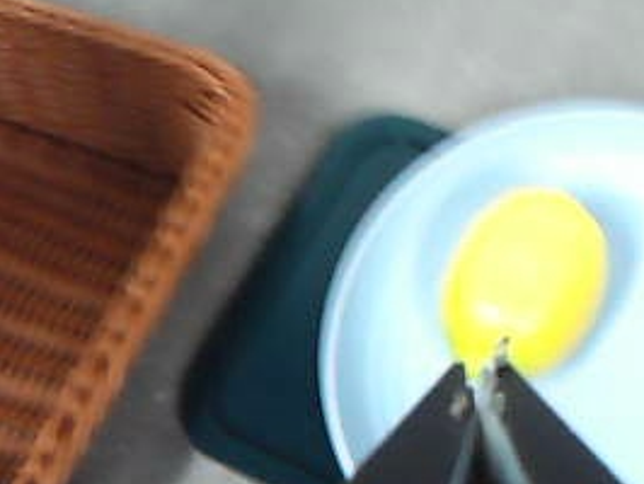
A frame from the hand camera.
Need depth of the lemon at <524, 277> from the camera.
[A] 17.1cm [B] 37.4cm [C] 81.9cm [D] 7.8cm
B
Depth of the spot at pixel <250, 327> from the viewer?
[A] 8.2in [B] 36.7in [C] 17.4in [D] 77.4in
C
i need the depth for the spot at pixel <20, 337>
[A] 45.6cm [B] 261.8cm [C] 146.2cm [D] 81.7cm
A
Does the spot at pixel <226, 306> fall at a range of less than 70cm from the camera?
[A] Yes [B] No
A
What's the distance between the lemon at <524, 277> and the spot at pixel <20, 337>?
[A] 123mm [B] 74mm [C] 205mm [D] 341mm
C
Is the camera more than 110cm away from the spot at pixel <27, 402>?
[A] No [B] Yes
A
